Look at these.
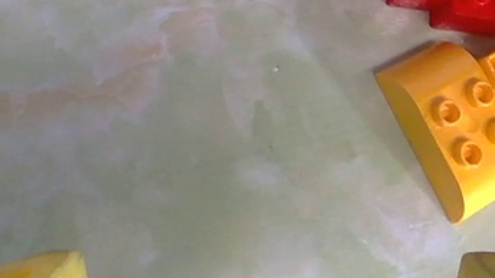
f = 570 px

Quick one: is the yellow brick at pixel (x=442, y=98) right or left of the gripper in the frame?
right
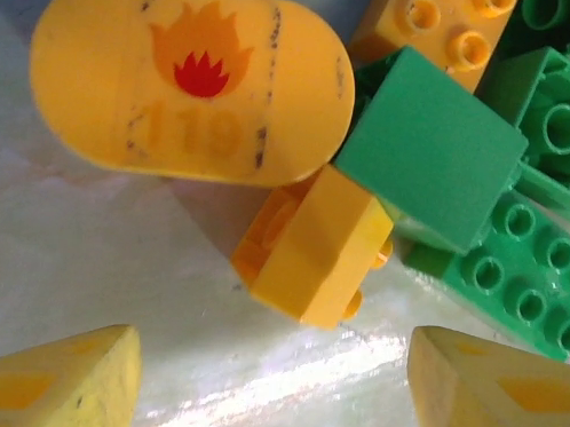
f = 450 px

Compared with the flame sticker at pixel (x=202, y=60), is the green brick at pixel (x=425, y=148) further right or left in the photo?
right
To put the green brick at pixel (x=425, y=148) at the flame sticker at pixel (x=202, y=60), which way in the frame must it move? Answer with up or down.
up
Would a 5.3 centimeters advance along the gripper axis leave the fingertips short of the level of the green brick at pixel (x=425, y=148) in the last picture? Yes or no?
no
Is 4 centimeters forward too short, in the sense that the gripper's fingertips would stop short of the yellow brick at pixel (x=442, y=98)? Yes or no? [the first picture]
yes
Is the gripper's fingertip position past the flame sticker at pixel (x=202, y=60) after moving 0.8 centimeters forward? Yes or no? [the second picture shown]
no
